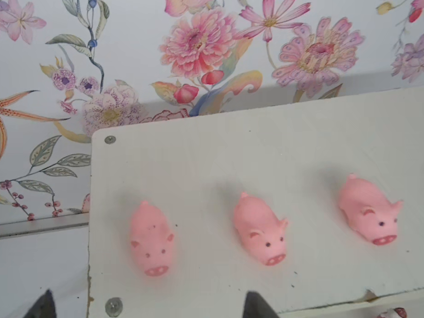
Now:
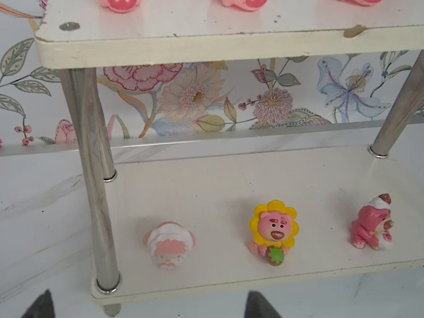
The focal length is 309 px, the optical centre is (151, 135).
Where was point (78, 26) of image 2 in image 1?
[121, 306]
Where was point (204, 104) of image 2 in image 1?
hidden
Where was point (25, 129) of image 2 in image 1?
[54, 204]
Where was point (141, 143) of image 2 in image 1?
hidden
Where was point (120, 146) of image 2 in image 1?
hidden
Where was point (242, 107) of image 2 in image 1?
hidden
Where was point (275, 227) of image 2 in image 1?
out of view
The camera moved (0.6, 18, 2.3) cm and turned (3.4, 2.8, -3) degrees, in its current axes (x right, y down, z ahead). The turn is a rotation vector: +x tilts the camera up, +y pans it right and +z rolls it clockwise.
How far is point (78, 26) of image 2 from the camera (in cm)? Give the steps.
Same point in image 1: (121, 306)
Lens distortion: small, but non-square pixels can throw off triangulation
Depth by eye: about 18.1 cm
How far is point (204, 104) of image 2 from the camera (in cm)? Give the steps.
Same point in image 1: hidden, so can't triangulate
Depth by eye: about 65.7 cm
